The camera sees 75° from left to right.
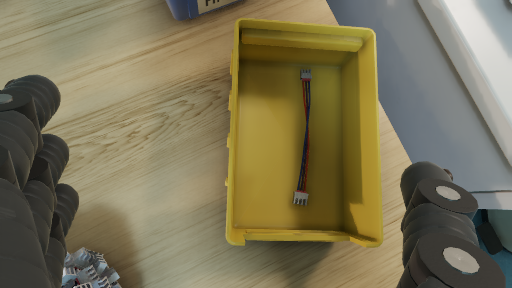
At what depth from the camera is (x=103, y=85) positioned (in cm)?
27.0

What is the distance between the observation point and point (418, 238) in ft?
0.325

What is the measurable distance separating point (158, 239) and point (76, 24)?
188 millimetres

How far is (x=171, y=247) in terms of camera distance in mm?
254

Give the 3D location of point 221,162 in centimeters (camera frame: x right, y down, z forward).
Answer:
(-2.8, 1.5, 27.0)

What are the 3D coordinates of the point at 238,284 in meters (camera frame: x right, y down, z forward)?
(-0.013, 0.107, 0.255)

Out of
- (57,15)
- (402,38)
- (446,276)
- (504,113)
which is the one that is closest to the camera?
(446,276)

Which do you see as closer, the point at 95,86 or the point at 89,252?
the point at 89,252

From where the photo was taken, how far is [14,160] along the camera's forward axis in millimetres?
76

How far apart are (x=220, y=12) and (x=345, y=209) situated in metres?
0.197

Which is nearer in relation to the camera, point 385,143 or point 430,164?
point 430,164

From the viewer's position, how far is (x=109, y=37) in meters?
0.278

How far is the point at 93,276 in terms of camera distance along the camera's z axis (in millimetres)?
206

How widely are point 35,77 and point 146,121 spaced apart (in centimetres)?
15.8

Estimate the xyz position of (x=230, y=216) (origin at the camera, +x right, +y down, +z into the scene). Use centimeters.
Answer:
(-1.6, 4.4, 20.5)

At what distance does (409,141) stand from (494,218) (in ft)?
2.851

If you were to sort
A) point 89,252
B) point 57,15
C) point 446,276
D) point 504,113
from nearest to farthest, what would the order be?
point 446,276 → point 89,252 → point 504,113 → point 57,15

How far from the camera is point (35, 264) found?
5.3 cm

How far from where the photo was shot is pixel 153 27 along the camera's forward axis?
0.929 ft

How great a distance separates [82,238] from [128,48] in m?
0.154

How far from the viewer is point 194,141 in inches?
10.64

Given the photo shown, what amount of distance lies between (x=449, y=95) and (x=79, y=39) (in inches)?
12.82

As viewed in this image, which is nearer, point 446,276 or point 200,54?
point 446,276
